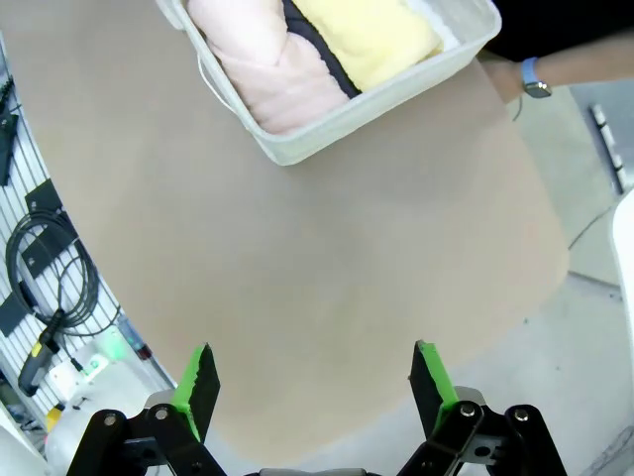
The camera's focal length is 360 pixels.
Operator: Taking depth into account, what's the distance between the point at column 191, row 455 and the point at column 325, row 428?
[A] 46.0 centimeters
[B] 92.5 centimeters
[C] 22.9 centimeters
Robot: [A] 46.0 centimeters
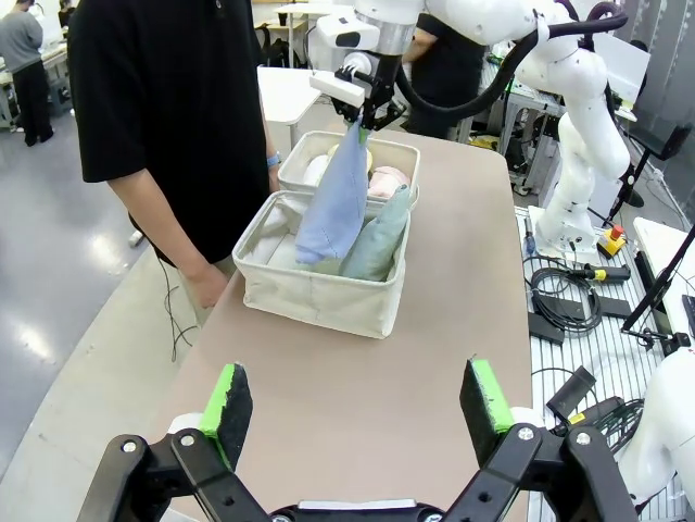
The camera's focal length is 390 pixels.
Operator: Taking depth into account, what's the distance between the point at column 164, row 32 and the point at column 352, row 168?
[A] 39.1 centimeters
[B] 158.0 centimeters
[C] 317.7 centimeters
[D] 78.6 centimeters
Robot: [A] 39.1 centimeters
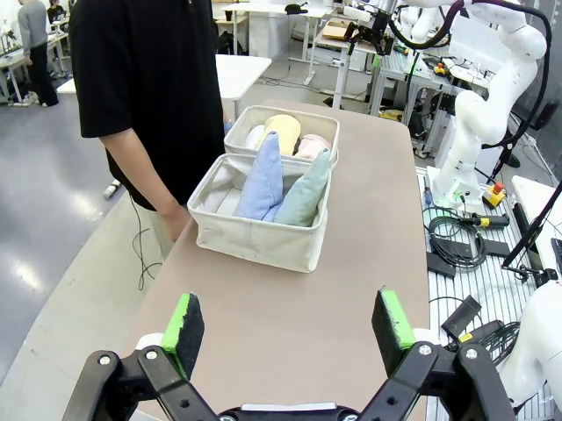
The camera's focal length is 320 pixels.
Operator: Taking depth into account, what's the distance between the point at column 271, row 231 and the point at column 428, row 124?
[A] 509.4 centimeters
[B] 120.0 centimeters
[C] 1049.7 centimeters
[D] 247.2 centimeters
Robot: [D] 247.2 centimeters
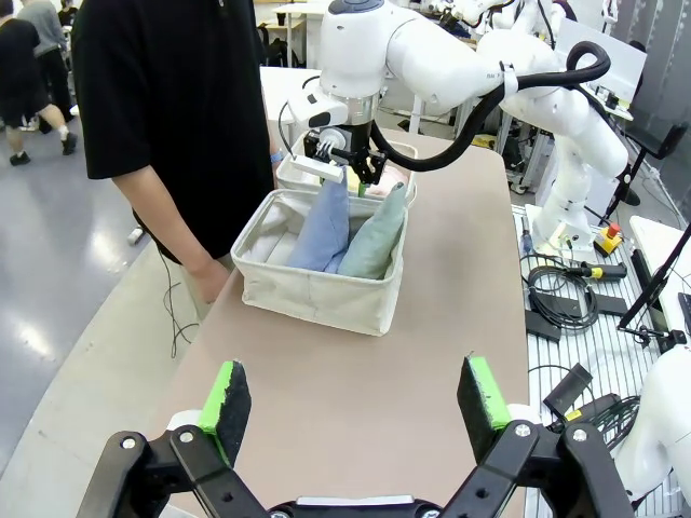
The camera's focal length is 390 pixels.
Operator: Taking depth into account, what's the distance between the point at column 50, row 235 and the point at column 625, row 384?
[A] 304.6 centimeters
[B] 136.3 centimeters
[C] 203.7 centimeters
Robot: [A] 304.6 centimeters
